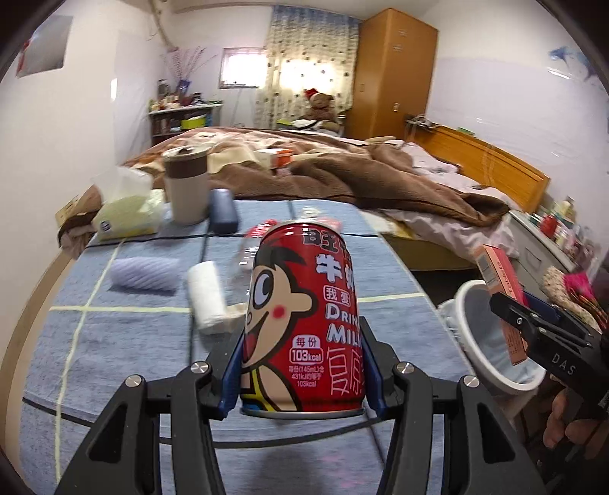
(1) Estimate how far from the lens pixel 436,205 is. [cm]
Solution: 71.1
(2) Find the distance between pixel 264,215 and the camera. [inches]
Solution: 17.4
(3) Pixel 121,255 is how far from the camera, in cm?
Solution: 30.0
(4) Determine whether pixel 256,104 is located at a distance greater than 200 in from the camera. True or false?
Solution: false
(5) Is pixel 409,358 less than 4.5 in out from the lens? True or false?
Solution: false
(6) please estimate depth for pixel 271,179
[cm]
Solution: 64.6
